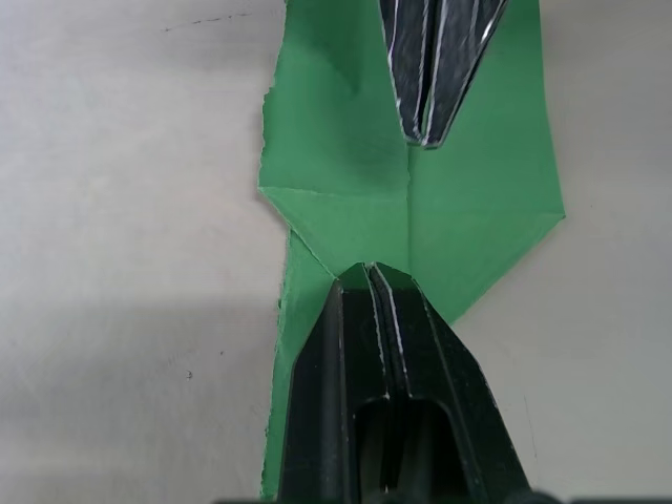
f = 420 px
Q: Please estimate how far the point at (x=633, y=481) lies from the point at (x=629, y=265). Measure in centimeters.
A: 5.3cm
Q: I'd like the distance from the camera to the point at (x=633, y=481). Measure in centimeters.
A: 9.3cm
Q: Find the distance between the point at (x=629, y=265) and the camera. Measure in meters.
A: 0.110m
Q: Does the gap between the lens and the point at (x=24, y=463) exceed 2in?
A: yes
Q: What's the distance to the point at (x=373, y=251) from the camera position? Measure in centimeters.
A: 10.5cm
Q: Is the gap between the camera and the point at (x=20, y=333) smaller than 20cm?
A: yes
